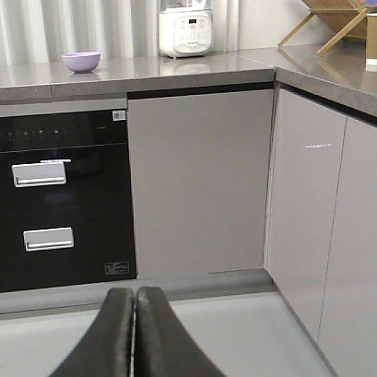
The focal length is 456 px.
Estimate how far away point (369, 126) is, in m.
0.935
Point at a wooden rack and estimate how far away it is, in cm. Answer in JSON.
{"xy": [334, 22], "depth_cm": 177.1}
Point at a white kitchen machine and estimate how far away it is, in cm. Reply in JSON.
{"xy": [184, 31], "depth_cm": 173.0}
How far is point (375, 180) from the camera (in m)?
0.927
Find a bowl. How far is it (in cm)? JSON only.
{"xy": [82, 62], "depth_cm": 150.0}
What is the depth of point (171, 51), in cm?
178.9
